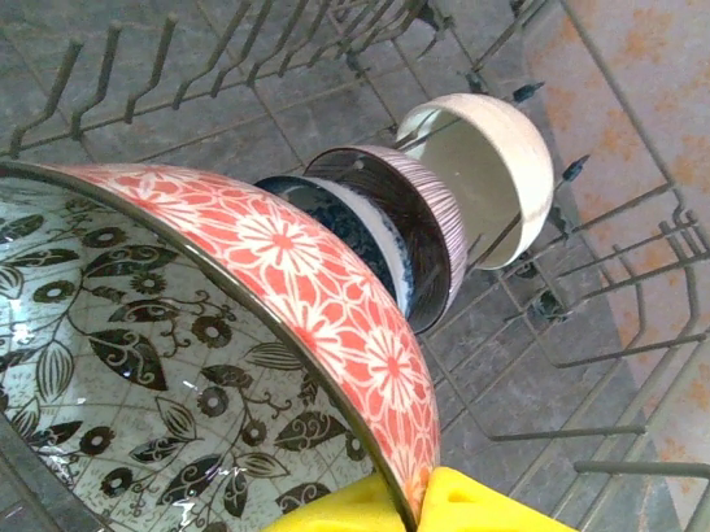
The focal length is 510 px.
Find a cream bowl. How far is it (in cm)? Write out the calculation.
Position in the image: (487, 177)
Endpoints: (442, 96), (531, 242)
Size in the image = √((531 − 442)² + (242 − 96)²) = 171 px
Actual size ≈ 10.2 cm
Depth = focal length × actual size / size in the image = 510 × 10.2 / 171 = 30.4 cm
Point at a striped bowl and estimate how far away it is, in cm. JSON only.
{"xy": [418, 214], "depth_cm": 24.9}
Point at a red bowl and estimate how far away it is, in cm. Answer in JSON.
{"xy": [299, 286], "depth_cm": 7.3}
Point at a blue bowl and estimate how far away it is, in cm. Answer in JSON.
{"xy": [344, 214], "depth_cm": 23.4}
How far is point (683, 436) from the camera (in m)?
0.53
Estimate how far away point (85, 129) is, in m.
0.30
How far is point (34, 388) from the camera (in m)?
0.13
